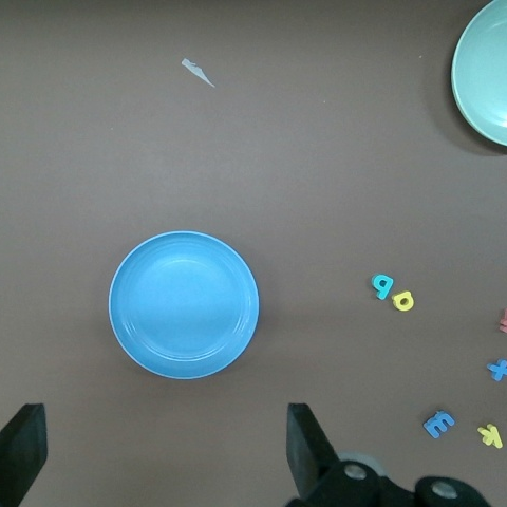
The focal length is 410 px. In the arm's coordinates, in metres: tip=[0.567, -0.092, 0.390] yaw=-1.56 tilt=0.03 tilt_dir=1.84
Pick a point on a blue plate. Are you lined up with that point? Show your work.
Blue plate: pixel (184, 293)
Where the gripper would land: (194, 276)
Gap right in the image ≈ -0.013 m
Gap up in the image ≈ -0.022 m
Image right, in the arm's axes = (cos(yaw), sin(yaw)) = (cos(-1.56), sin(-1.56)) = (0.011, -1.000)
Image up, in the arm's axes = (-sin(yaw), cos(yaw)) = (1.000, 0.011)
Move = gap right · image right + gap up · image up = -0.013 · (0.011, -1.000) + (-0.022) · (1.000, 0.011) = (-0.022, 0.013) m
Goal = tip + move = (0.567, -0.092) + (-0.022, 0.013) = (0.545, -0.079) m
Length of the move = √((-0.022)² + 0.013²) = 0.026 m
Lined up (within 0.02 m)? 0.026 ≥ 0.02, so no
